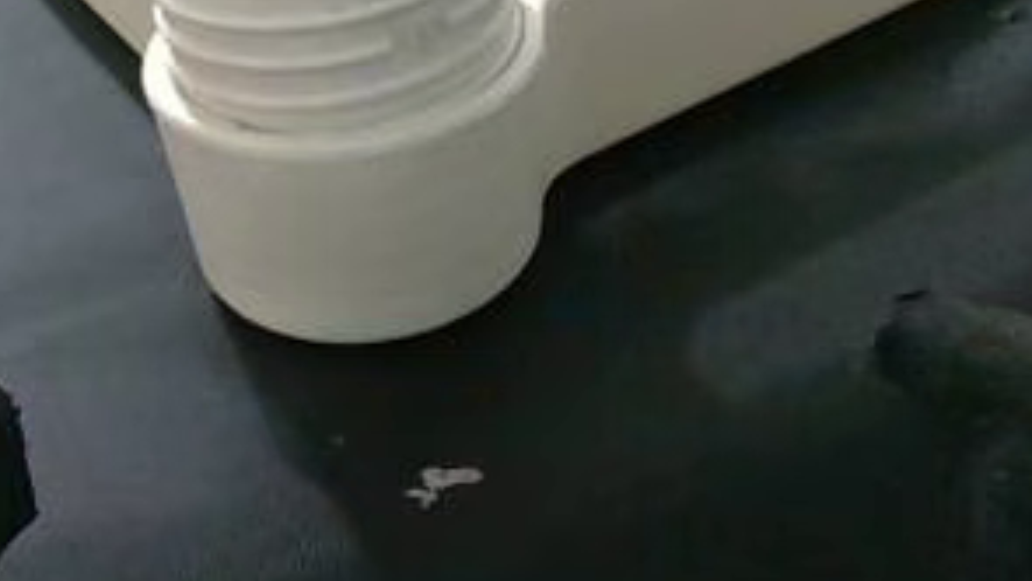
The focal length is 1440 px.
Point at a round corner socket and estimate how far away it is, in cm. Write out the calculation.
Pixel: (365, 236)
Opposite edges: (182, 199), (552, 168)
Span in the image = √((552 - 182)² + (199 - 168)²) = 371 px
Physical span ≈ 4.9 cm
Distance from the camera = focal length × physical span / span in the image = 1440 × 4.9 / 371 = 19.0 cm
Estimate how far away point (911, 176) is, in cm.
20.4
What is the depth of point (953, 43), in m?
0.229
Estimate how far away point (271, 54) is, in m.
0.167
